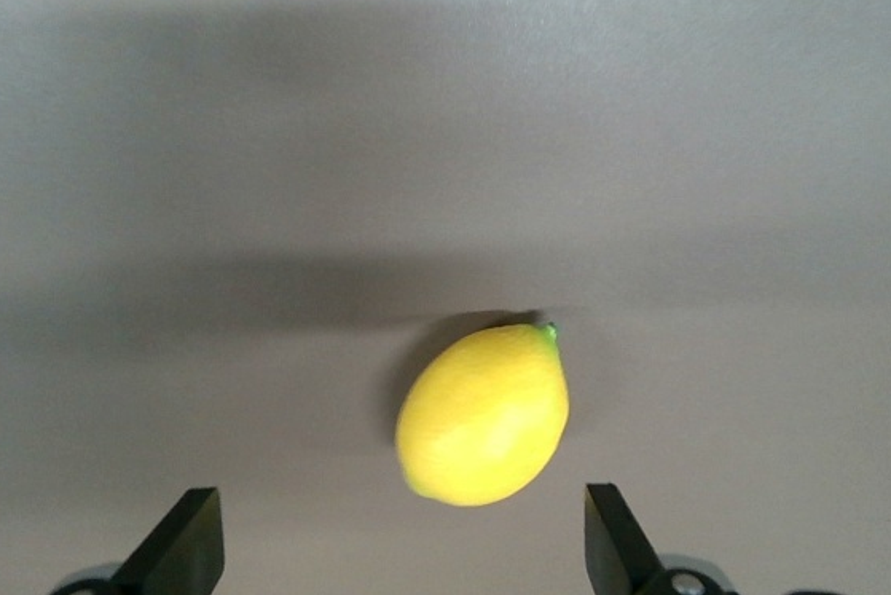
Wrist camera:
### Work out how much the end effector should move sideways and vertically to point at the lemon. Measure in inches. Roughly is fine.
Translate 1 inch to the right and 0 inches up.

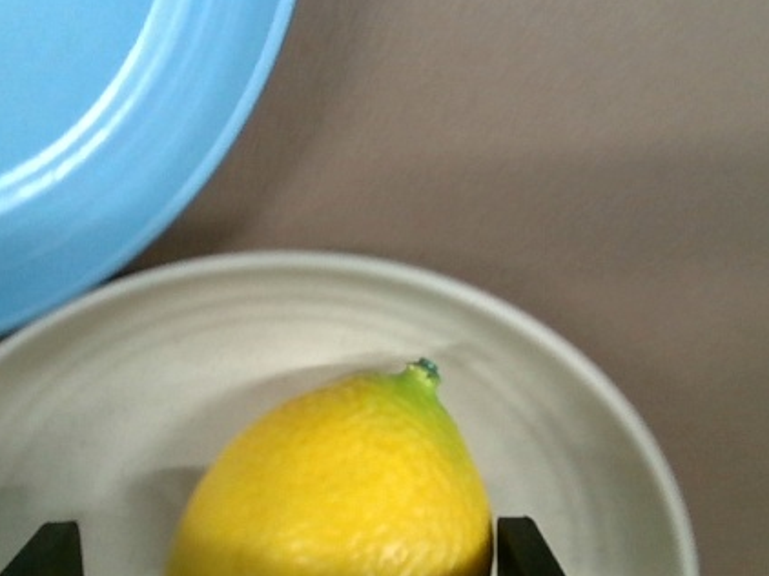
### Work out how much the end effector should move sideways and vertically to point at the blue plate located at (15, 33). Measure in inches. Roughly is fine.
Translate 2 inches to the left and 4 inches up.

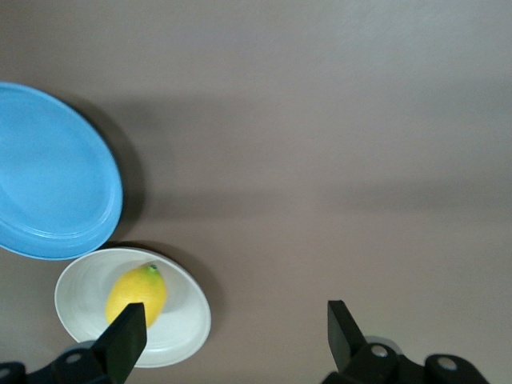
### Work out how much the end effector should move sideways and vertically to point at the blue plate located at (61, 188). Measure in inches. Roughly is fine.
Translate 8 inches to the left and 2 inches up.

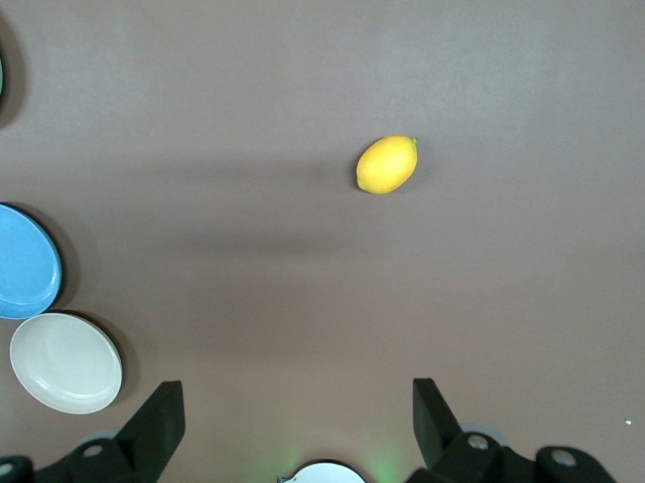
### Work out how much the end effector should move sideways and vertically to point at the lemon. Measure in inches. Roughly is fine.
Translate 4 inches to the right and 5 inches up.

